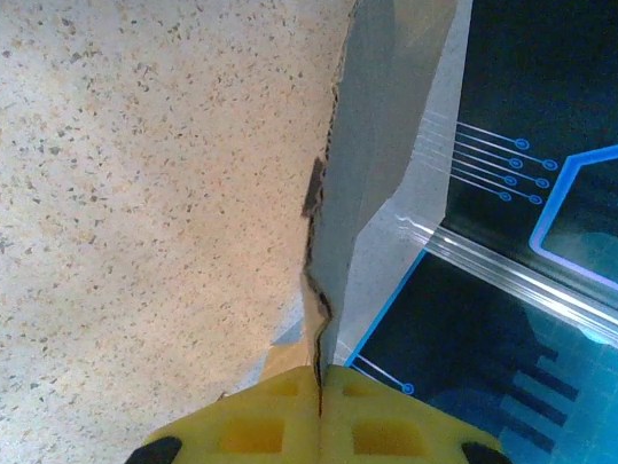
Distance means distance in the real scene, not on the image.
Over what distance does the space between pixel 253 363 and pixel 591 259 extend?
0.508m

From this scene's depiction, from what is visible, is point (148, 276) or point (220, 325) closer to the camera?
point (148, 276)

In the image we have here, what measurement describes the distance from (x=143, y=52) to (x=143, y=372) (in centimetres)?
19.3

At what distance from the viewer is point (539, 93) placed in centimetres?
47.7

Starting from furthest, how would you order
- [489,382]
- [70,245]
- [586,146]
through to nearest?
1. [489,382]
2. [586,146]
3. [70,245]

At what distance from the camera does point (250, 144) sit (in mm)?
264

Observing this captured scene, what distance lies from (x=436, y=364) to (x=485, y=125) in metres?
0.384

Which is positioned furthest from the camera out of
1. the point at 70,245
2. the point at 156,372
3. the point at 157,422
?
the point at 157,422

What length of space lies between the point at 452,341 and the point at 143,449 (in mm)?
733

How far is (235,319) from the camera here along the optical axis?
1.127ft

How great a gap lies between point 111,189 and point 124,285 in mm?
58

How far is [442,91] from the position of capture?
481 millimetres

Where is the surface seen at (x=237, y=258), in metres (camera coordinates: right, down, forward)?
(-0.049, 0.018, 0.308)

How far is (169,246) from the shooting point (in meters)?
0.247

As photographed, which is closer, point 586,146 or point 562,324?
point 586,146

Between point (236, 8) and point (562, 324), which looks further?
point (562, 324)

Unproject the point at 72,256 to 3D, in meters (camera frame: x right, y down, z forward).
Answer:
(-0.105, 0.011, 0.199)

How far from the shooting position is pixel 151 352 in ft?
0.908

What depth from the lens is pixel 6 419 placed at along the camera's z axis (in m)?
0.210

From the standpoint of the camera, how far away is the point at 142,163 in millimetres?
207

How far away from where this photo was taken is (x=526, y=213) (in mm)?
637

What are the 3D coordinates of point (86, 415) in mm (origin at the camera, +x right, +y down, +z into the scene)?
(-127, 105, 255)

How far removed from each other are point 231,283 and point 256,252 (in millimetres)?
29
